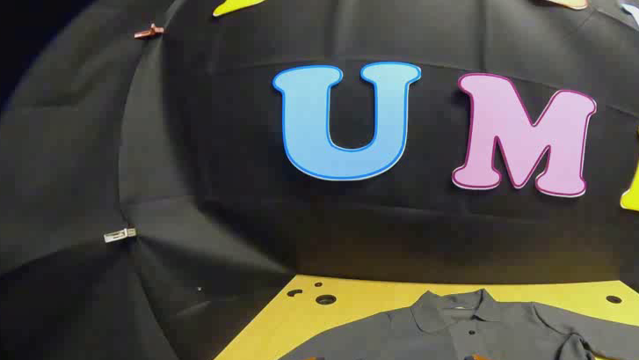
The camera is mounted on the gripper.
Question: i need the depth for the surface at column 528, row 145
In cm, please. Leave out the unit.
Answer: 48.3

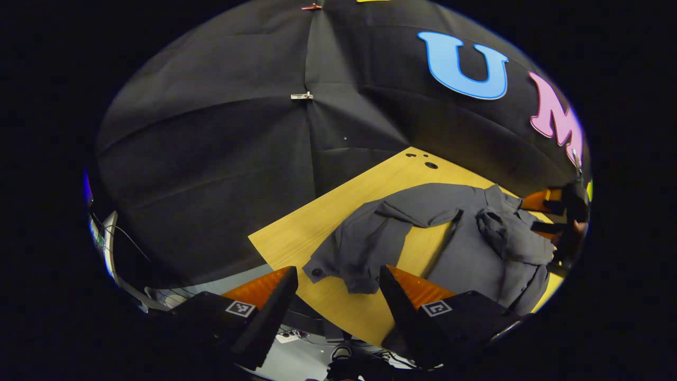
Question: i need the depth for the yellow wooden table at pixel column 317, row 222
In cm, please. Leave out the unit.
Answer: 31.7

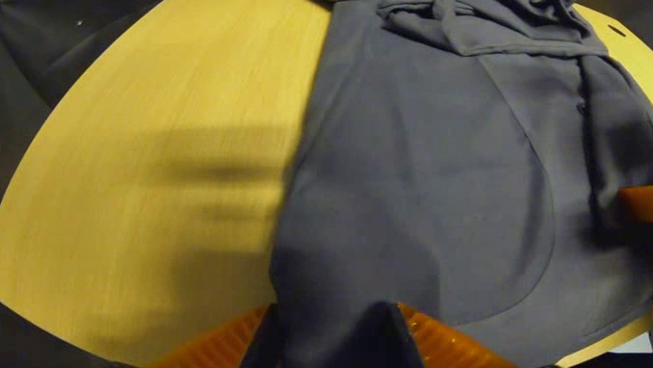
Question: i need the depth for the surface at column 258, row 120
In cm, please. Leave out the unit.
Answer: 21.5

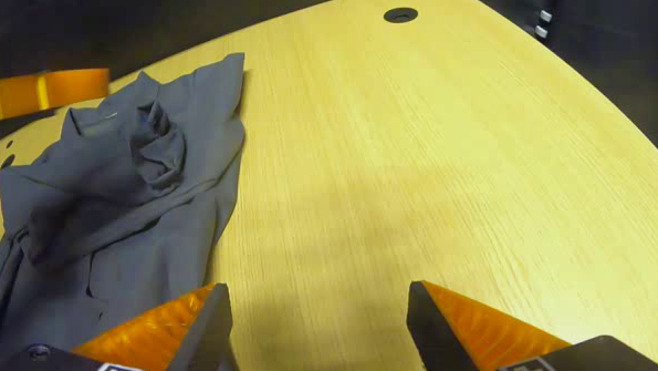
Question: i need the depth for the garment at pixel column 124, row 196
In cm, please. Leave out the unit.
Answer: 36.5

